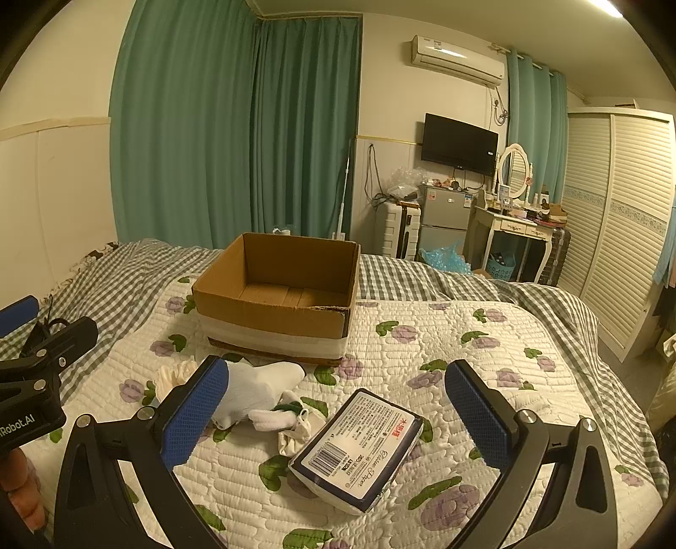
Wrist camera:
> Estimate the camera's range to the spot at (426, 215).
180.1 cm
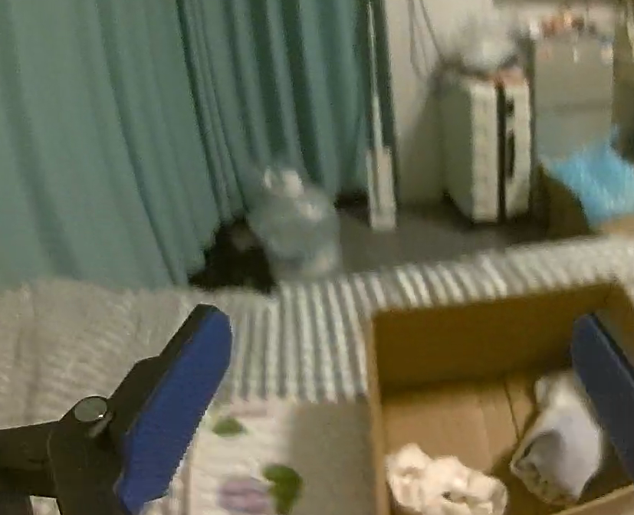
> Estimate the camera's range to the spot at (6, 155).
82.8 cm
